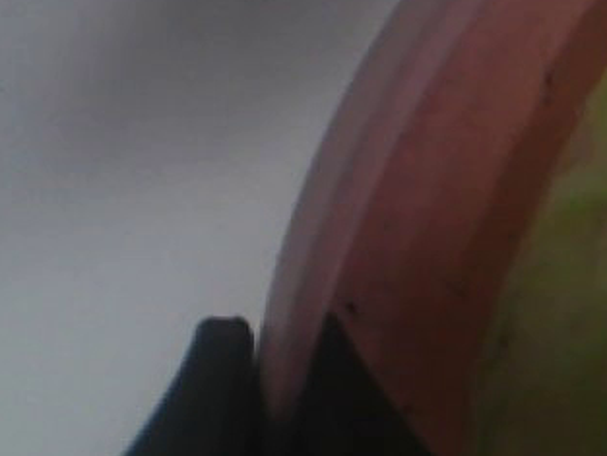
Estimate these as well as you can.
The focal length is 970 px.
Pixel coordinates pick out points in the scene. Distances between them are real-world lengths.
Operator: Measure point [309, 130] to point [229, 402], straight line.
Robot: 15.5 centimetres.
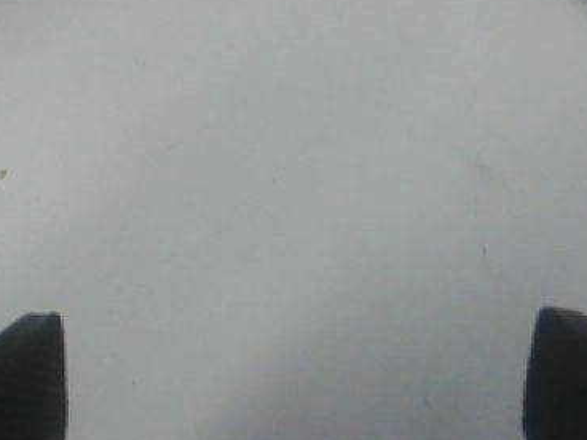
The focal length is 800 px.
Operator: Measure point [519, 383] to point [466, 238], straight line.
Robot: 5.9 centimetres.
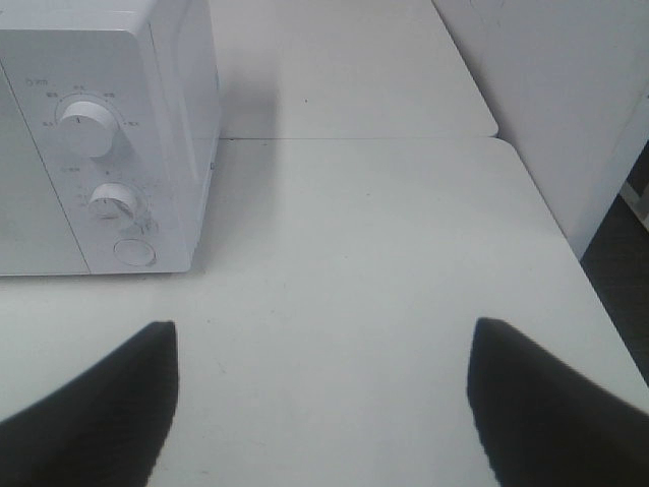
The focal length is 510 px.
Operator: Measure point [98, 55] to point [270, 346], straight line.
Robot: 26.7 centimetres.
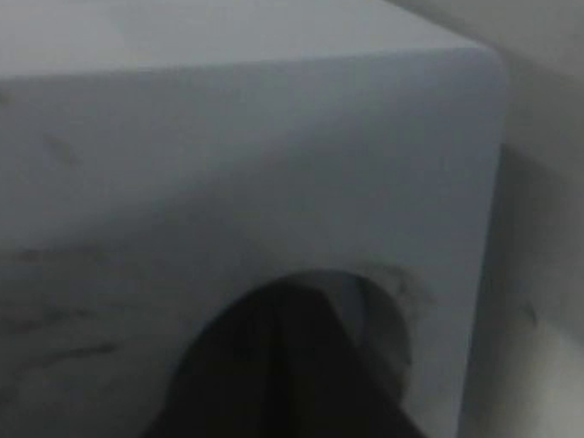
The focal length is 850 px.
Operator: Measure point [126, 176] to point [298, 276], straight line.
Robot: 2.7 centimetres.
